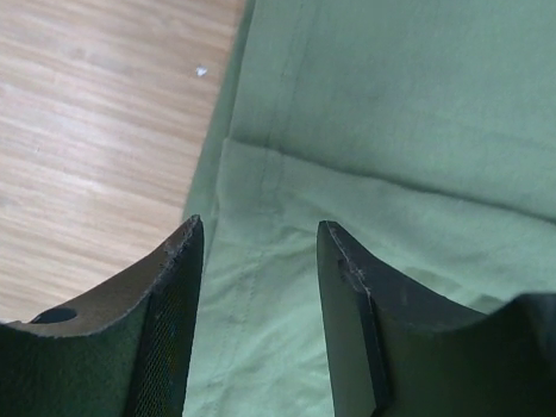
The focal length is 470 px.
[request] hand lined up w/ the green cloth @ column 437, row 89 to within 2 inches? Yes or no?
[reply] No.
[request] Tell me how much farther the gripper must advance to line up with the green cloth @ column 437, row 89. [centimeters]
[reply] The gripper's remaining advance to be level with the green cloth @ column 437, row 89 is 6.0 centimeters.
